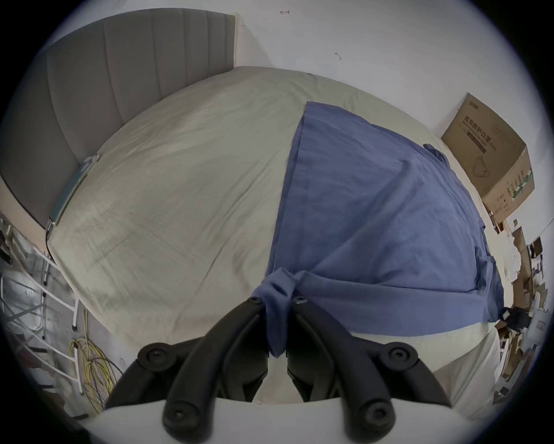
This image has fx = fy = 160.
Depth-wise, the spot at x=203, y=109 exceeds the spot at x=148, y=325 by 7.0 inches.
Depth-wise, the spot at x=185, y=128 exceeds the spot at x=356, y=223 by 2.3 inches.
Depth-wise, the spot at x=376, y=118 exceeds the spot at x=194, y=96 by 2.7 inches.
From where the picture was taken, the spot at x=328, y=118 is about 11.4 inches away.
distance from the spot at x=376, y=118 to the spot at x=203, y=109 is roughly 19.4 inches
